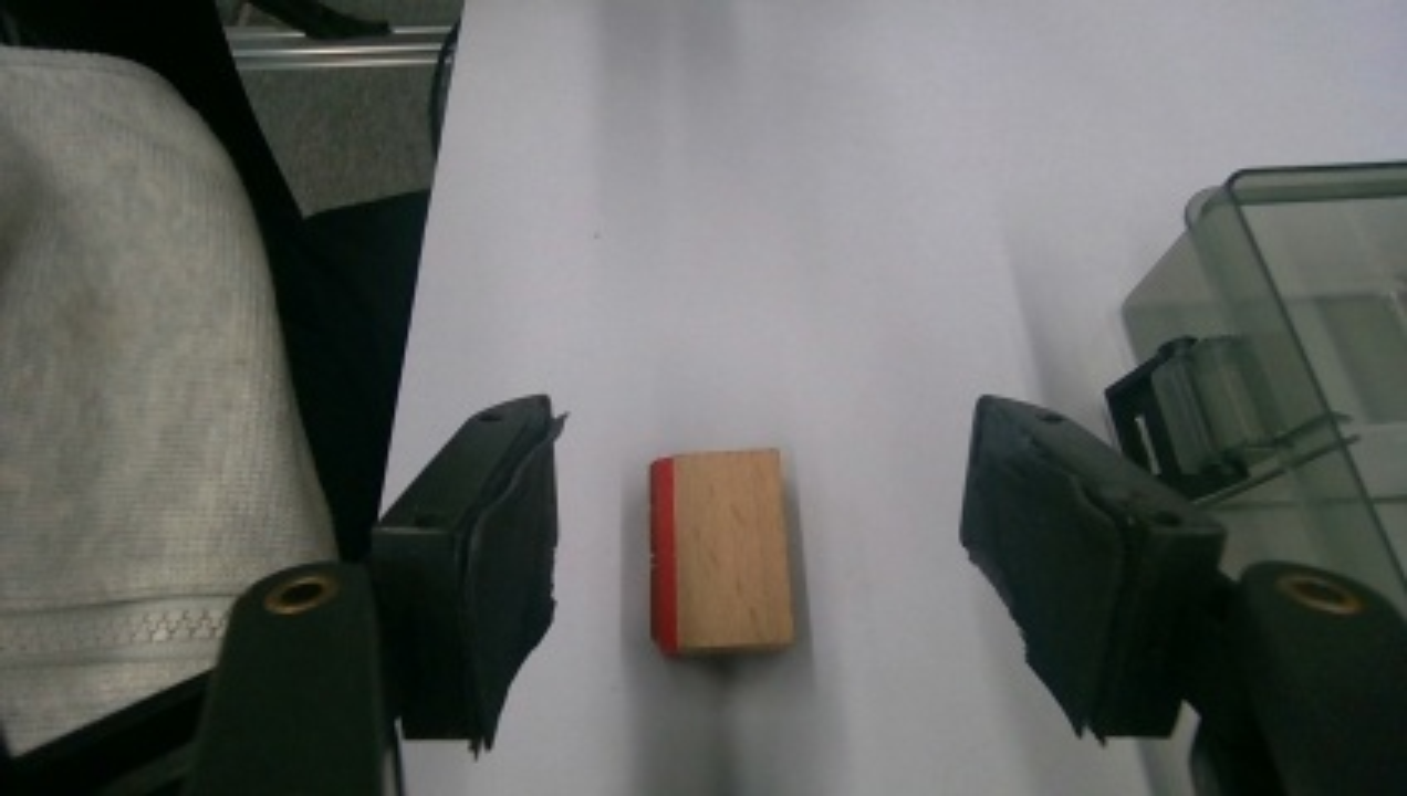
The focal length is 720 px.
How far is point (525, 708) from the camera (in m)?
0.134
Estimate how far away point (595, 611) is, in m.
0.140
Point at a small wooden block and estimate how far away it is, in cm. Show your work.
Location: (718, 548)
Opposite edges: (713, 451), (724, 650)
Size in the image = sqrt((724 - 713)**2 + (650 - 451)**2) = 199 px
Real size ~ 3.6 cm
Distance from the camera = focal length * real size / size in the image = 720 * 3.6 / 199 = 13.0 cm
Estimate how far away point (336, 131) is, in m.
1.088
